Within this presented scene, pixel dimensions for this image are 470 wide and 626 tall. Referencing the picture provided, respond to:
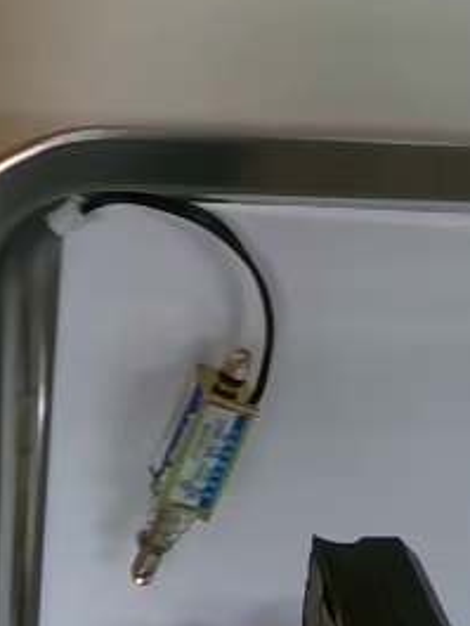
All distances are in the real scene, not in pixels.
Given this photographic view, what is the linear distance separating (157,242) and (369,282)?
0.05m

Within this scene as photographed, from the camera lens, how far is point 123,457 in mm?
228

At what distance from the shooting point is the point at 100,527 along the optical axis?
9.25 inches

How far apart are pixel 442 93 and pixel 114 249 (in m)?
0.08

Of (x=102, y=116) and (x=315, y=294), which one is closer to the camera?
(x=102, y=116)

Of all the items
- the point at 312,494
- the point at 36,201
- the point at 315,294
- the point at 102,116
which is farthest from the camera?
the point at 312,494

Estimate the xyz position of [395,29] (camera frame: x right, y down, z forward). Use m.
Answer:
(0.035, -0.062, 0.202)

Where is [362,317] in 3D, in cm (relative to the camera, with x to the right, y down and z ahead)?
(2.9, 0.0, 22.5)

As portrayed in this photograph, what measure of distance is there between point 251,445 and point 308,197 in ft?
0.24

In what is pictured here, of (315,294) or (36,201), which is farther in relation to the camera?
(315,294)

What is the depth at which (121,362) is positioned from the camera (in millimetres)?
219

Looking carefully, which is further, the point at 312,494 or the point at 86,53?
the point at 312,494

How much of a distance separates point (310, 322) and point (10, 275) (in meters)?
0.07

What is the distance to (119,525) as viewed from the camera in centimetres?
23.5

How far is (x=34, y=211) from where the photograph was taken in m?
0.18

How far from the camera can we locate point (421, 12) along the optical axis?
0.20 m

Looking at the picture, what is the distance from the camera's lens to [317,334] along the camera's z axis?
22.5cm

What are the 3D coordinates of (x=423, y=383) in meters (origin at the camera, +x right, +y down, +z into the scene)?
(0.044, 0.016, 0.235)

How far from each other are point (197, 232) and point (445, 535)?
102 millimetres

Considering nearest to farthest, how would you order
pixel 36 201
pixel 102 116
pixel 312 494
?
pixel 36 201, pixel 102 116, pixel 312 494

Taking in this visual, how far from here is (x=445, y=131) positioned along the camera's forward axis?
213 mm

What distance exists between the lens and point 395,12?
20.0 cm
